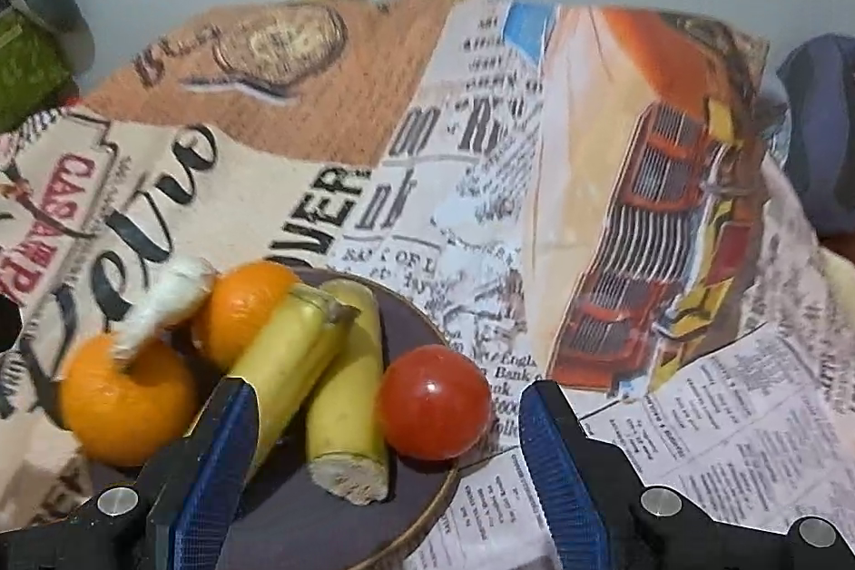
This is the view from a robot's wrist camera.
Question: With a horizontal ruler's zero at the left edge of the photo, which has the larger reading, the small orange at (121, 415) or the red tomato at (434, 402)?
Answer: the red tomato

Question: Someone told to hand over the right one of the red tomato at (434, 402) and the small orange at (121, 415), as seen in this photo, gives the red tomato at (434, 402). Was that wrong?
Answer: no

Question: Sliding the camera sideways to get the newspaper-print cloth at (560, 181) out of the shot quickest, which way should it move, right or left?
Answer: left

